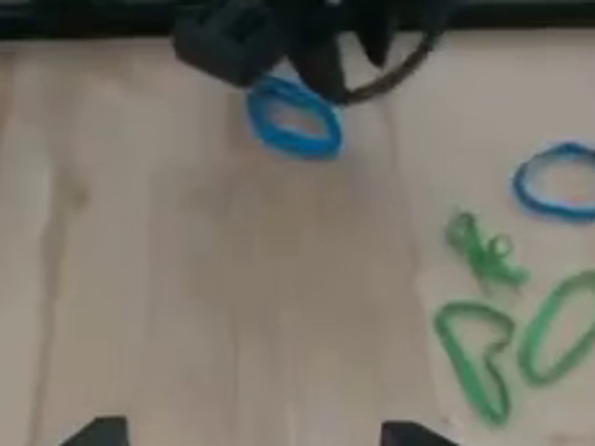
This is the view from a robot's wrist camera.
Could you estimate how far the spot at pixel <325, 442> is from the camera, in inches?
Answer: 14.9 in
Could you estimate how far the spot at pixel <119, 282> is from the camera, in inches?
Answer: 17.0 in
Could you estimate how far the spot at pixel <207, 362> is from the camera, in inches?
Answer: 15.9 in
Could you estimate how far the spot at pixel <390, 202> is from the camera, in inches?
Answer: 19.1 in
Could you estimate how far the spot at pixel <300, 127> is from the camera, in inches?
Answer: 20.6 in
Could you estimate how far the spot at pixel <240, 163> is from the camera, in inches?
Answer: 19.7 in
